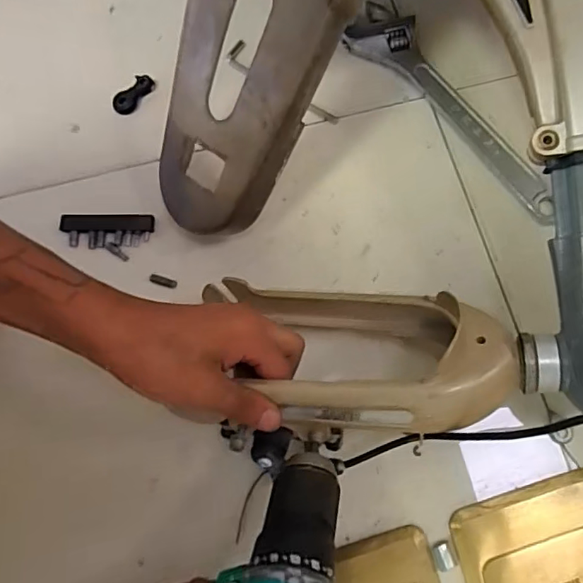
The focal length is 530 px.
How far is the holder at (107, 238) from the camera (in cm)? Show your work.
Endpoints: (59, 229), (154, 229)
Physical size ≈ 8.2 cm
Size in the image = 154 − 59 = 95 px
Distance = focal length × physical size ÷ size in the image = 530 × 8.2 ÷ 95 = 45.7 cm
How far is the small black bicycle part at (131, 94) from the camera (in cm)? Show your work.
Endpoints: (115, 113), (151, 77)
Physical size ≈ 4.8 cm
Size in the image = √((151 − 115)² + (113 − 77)²) = 51 px
Distance = focal length × physical size ÷ size in the image = 530 × 4.8 ÷ 51 = 49.9 cm
